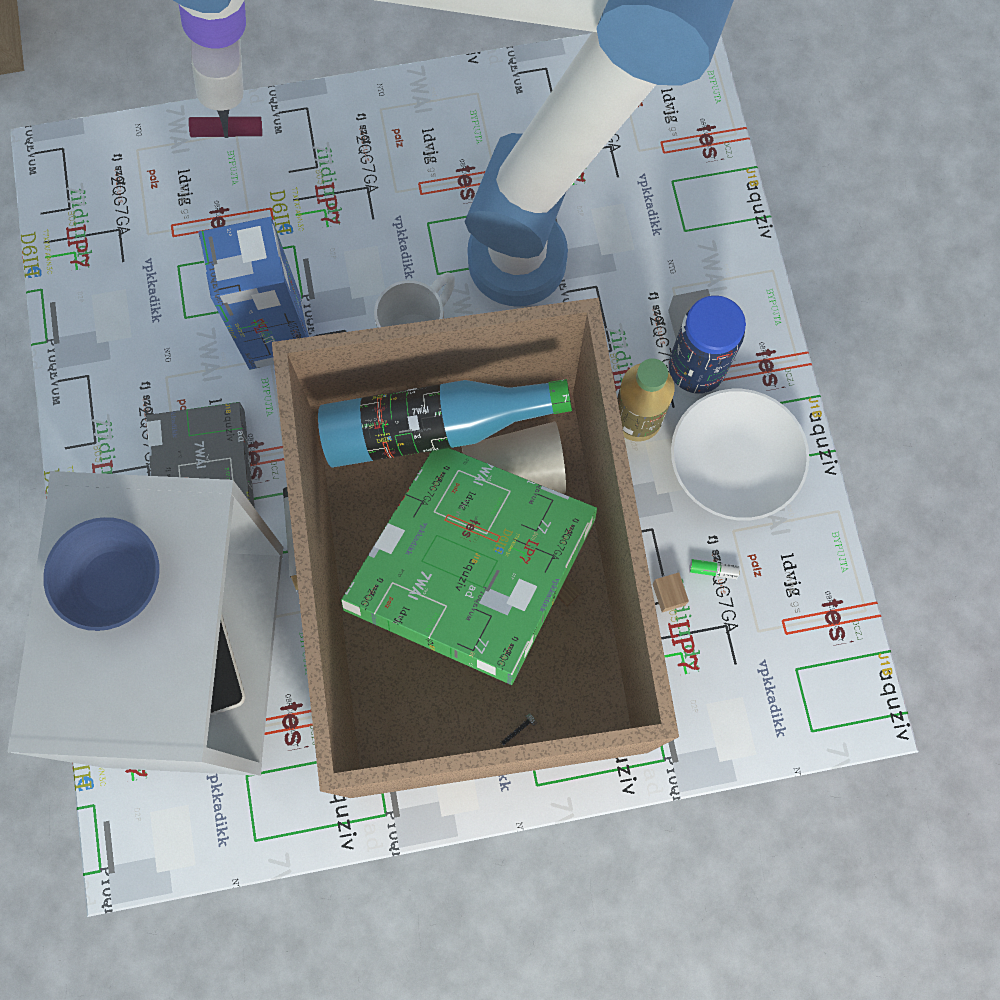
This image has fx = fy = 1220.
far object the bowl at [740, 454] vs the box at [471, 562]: bowl
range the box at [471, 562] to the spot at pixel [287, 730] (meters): 0.29
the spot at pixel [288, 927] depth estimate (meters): 1.84
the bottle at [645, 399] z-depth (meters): 1.21
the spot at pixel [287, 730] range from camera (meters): 1.23
